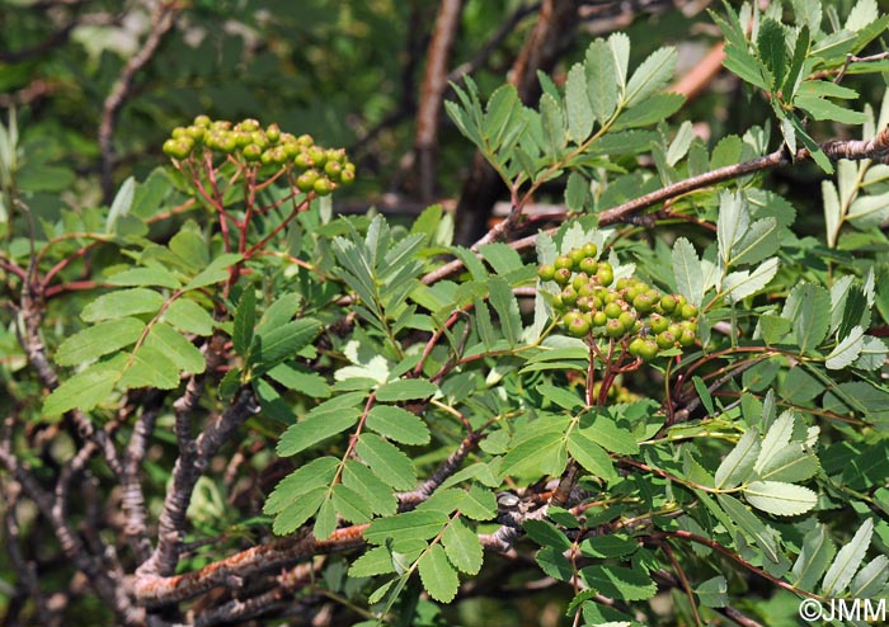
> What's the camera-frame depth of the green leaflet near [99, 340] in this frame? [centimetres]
That's 59.5cm.
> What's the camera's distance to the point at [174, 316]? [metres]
Estimated at 0.606m.
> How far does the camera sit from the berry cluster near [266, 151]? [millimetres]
Maybe 630mm.
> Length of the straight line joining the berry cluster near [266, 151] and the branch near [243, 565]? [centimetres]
17.9cm or so.
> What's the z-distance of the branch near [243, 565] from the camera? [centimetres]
Close to 63.2cm.
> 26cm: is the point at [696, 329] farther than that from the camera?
yes
